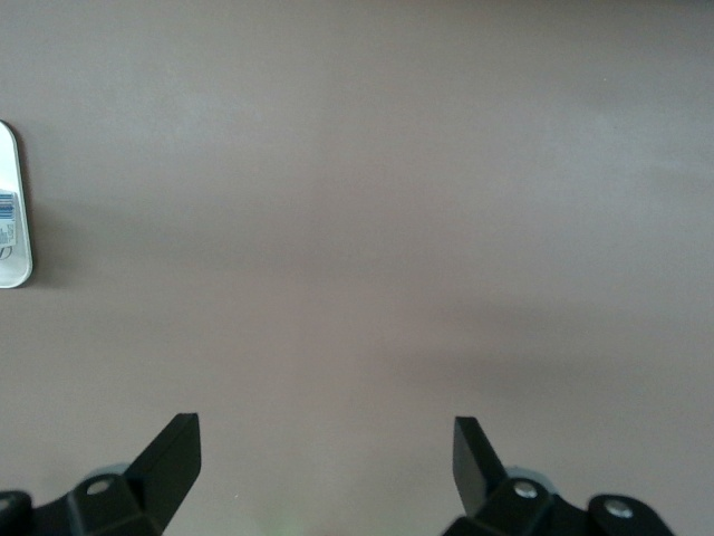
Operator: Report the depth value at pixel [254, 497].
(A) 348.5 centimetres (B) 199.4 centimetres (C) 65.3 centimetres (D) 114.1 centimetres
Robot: (C) 65.3 centimetres
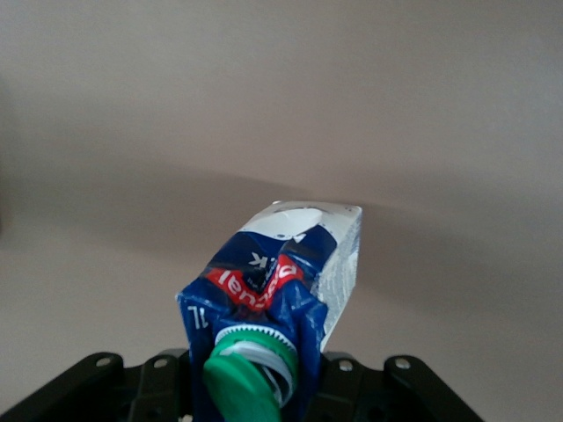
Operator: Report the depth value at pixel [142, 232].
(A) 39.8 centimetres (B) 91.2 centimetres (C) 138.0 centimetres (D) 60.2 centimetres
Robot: (A) 39.8 centimetres
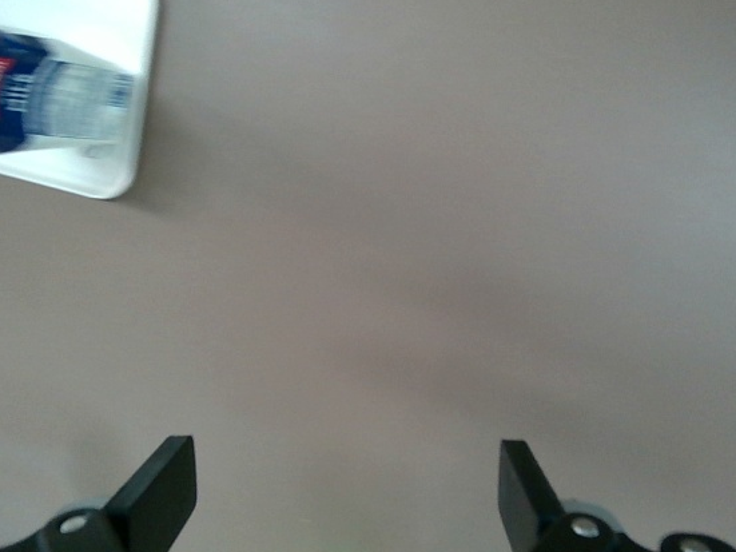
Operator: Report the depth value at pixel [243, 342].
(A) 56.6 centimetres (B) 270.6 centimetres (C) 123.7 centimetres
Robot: (A) 56.6 centimetres
